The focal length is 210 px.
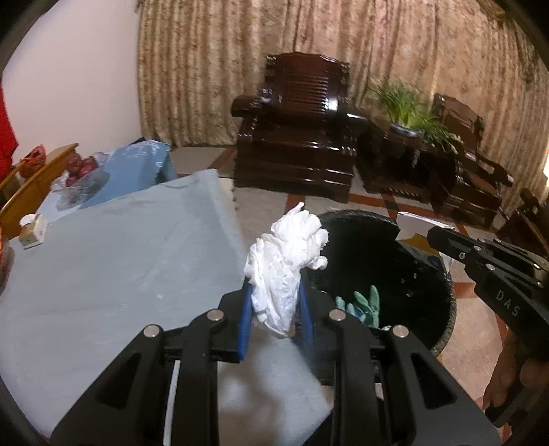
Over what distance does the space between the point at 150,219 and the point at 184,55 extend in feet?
7.098

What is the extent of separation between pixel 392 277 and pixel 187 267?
0.440 meters

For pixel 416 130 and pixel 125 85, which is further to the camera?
pixel 125 85

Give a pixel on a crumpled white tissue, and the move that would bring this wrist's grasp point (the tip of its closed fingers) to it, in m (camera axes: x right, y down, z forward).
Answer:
(287, 261), offset (0.006, -0.014, -0.010)

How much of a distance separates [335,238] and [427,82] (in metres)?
2.121

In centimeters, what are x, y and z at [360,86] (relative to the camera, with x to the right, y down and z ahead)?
(76.3, -126.6, 150.5)

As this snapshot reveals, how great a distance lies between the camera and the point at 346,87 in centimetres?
142.5

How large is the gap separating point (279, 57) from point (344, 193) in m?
1.301

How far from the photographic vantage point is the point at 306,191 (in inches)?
57.60

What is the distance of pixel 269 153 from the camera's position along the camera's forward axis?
130.1 centimetres

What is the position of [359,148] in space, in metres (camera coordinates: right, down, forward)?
(0.784, -0.733, 1.796)

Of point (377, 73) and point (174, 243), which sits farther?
point (377, 73)

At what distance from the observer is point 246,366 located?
22.2 centimetres

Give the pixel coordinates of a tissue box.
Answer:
[33, 230]

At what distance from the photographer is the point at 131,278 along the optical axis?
0.306 meters

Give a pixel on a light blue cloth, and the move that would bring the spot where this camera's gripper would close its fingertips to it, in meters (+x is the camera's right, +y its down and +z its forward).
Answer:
(120, 261), offset (-0.307, 0.035, 0.199)

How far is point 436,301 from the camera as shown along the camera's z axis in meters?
0.309

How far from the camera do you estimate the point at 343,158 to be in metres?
1.241

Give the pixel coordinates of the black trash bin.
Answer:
(446, 326)

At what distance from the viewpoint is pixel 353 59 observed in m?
1.383

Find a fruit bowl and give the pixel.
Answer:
(81, 172)

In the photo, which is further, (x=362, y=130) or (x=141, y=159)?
(x=362, y=130)

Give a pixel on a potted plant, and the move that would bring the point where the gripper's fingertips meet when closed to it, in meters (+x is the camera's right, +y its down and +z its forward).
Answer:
[408, 106], offset (1.012, -0.944, 1.065)
